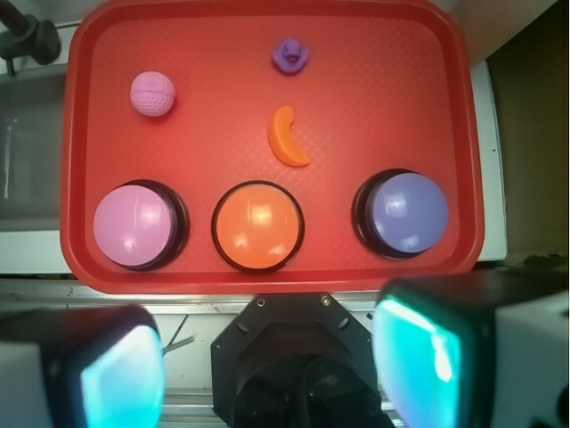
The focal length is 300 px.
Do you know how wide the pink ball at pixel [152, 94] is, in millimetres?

roughly 39 millimetres

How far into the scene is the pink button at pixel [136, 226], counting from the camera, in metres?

0.249 metres from the camera.

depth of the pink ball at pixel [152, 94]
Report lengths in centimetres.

Its depth is about 25.9 centimetres.

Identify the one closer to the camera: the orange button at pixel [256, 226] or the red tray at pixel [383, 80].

It's the orange button.

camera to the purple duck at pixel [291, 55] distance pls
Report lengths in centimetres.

About 27.5 centimetres from the camera.

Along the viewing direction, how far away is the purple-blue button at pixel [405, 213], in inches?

It's about 10.0 inches away.

